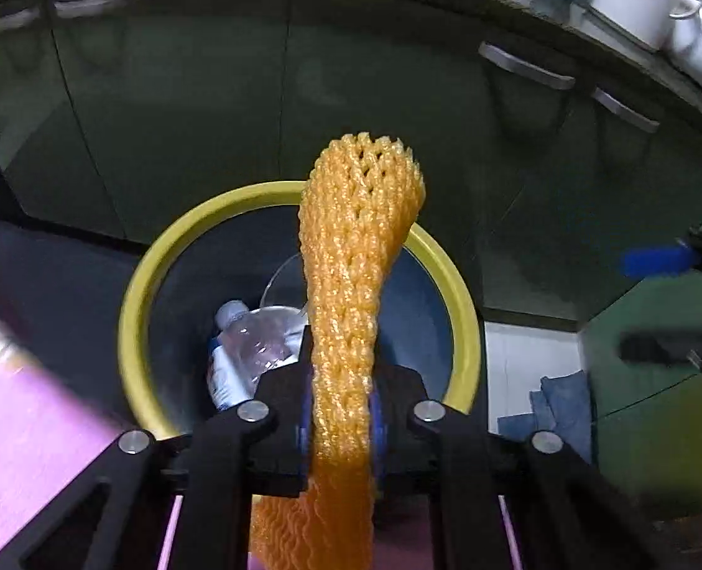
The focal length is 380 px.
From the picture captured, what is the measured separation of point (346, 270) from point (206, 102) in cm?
53.2

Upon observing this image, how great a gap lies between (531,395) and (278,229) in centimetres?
95.9

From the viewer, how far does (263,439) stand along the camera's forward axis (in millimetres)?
73

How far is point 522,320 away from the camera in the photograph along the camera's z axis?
1.05 m

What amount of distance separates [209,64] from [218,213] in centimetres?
32.5

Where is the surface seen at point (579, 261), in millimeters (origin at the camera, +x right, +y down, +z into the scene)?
(515, -41, 754)

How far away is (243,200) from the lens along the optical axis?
274mm

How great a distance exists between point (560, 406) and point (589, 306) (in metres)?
0.30

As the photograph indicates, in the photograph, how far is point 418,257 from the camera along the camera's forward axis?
11.38 inches

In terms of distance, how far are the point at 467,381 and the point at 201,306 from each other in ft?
0.72

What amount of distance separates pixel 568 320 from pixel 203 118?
3.570 ft

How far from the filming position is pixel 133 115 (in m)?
0.53

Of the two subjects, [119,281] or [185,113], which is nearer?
[185,113]

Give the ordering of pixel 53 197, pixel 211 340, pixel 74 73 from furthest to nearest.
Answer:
pixel 53 197 > pixel 74 73 > pixel 211 340

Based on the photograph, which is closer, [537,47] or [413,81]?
[537,47]

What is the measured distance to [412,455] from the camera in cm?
7.1

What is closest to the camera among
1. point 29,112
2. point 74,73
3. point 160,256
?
point 160,256

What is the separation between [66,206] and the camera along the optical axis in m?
0.79

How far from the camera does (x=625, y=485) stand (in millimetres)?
723

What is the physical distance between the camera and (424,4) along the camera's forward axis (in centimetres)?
34.8

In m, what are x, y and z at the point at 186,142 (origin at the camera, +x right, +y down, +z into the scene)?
(-0.284, -0.240, 0.581)

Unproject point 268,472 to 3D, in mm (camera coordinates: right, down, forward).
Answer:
(-15, 35, 64)

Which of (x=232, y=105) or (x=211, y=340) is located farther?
(x=232, y=105)
